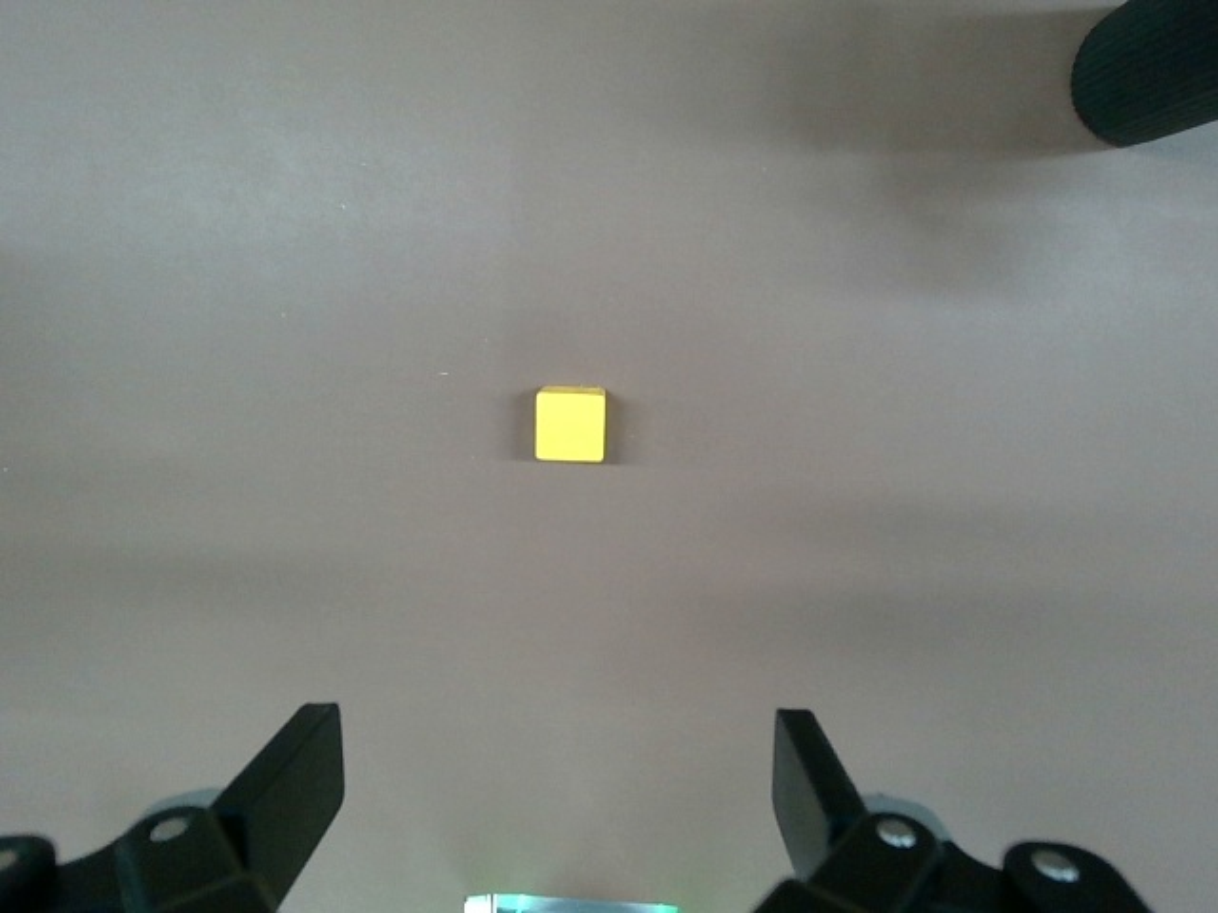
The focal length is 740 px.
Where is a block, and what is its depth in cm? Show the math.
Position in the image: (568, 409)
Endpoints: (569, 461), (572, 387)
Span in the image = sqrt((572 - 569)**2 + (461 - 387)**2) = 74 px
True span ~ 5.4 cm
Depth = focal length * true span / span in the image = 740 * 5.4 / 74 = 54.0 cm
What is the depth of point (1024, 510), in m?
0.596
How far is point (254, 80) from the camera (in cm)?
53.5
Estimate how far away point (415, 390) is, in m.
0.579
